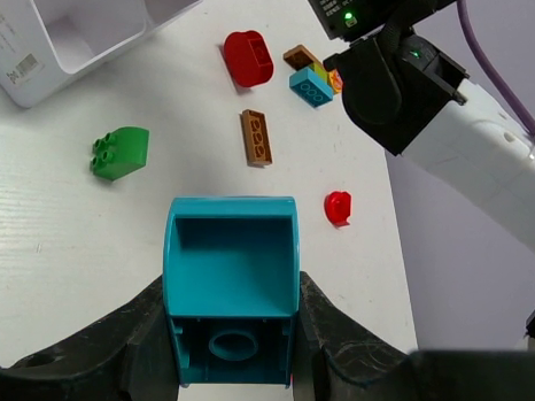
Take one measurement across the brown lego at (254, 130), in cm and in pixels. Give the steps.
Real span ~ 6.7 cm
Edges: (251, 110), (260, 164)
Apparent span = sqrt((260 - 251)**2 + (164 - 110)**2) = 55 px
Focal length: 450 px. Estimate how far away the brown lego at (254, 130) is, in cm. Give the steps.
Distance from the camera = focal length * real span / apparent span = 450 * 6.7 / 55 = 54.8 cm
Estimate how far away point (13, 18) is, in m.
0.277
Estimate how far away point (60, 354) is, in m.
0.078
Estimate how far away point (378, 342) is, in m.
0.086
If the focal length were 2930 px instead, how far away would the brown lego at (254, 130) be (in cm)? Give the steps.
Distance from the camera = focal length * real span / apparent span = 2930 * 6.7 / 55 = 356.9 cm
